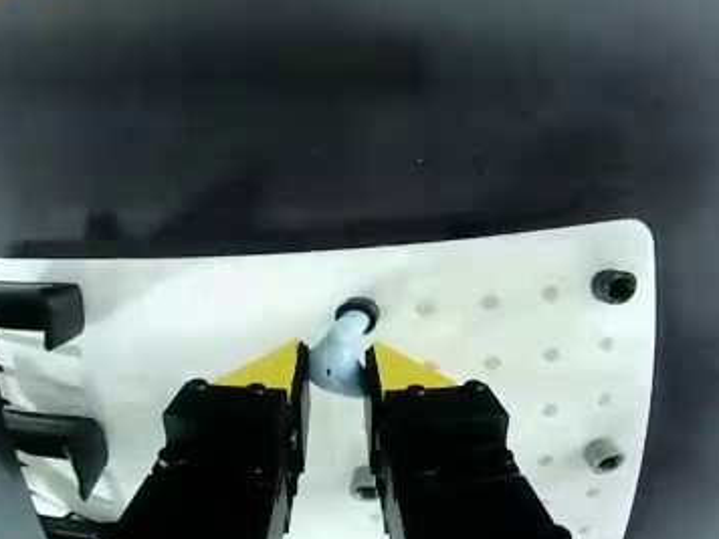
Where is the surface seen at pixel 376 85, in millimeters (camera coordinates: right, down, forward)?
(6, -62, 135)

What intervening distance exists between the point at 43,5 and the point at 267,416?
9.91 inches

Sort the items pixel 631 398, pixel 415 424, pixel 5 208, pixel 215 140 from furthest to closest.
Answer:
pixel 5 208, pixel 215 140, pixel 631 398, pixel 415 424

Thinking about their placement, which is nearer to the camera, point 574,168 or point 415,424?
point 415,424

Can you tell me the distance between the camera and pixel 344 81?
13.7 cm

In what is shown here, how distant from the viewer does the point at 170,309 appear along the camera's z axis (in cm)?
14.5

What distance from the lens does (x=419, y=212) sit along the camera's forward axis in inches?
5.34

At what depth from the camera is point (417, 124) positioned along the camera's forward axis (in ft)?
0.439

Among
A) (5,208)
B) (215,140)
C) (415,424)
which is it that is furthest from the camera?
(5,208)

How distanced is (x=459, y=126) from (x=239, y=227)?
0.083 metres

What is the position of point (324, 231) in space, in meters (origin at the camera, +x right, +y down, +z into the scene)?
(-0.012, -0.013, 0.141)

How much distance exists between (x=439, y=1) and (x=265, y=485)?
0.155 m

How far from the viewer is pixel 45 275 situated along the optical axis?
0.156 m

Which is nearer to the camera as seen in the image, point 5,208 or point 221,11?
point 221,11

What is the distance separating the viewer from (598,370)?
0.124 meters

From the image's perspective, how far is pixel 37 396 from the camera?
16.2 centimetres

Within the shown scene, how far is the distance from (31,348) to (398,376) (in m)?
0.176

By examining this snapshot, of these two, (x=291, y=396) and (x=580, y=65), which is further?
(x=580, y=65)

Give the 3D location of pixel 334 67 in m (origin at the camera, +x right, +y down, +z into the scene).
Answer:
(-0.009, -0.070, 0.137)

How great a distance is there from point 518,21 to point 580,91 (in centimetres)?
3.4

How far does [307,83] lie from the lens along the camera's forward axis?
13.9 cm

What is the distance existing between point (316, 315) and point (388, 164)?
5.4 centimetres

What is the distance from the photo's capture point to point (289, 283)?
0.138m
